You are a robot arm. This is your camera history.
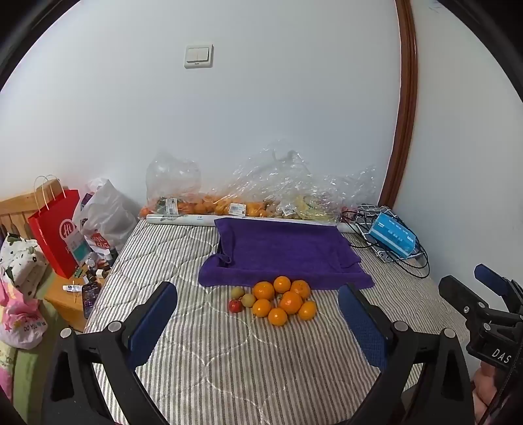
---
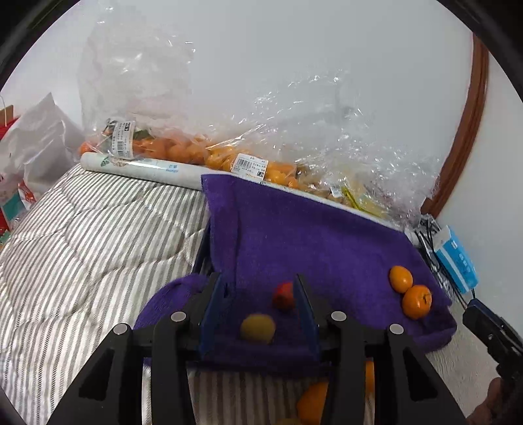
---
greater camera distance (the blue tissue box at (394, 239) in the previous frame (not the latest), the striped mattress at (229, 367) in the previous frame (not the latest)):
the blue tissue box
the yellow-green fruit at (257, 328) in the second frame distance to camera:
0.124m
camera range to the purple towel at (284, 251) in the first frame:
0.508m
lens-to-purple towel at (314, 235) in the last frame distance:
0.260m
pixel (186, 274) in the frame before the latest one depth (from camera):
0.414m
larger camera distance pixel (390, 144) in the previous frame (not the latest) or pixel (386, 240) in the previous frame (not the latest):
pixel (390, 144) in the previous frame (not the latest)
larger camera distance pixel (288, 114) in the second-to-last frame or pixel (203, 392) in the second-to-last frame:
pixel (288, 114) in the second-to-last frame
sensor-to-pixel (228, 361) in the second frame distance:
0.099m
